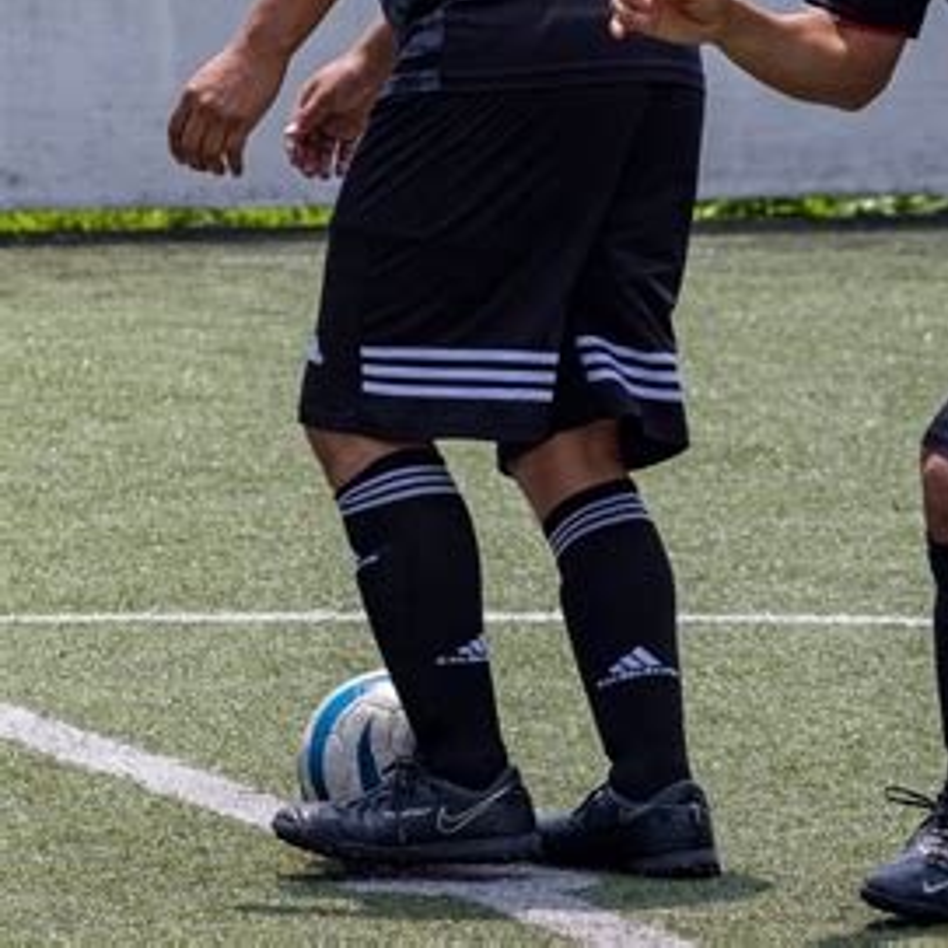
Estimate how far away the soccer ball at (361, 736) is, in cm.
1209.4
